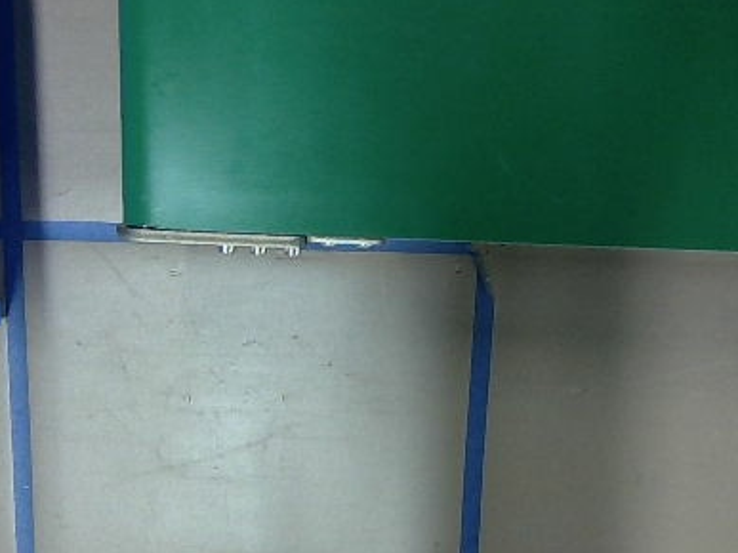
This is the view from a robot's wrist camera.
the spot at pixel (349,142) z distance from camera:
37.3 cm
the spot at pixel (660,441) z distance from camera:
45.9 cm
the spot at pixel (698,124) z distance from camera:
36.9 cm
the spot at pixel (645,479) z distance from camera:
46.3 cm
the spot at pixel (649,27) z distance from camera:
36.5 cm
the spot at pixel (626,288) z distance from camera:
44.8 cm
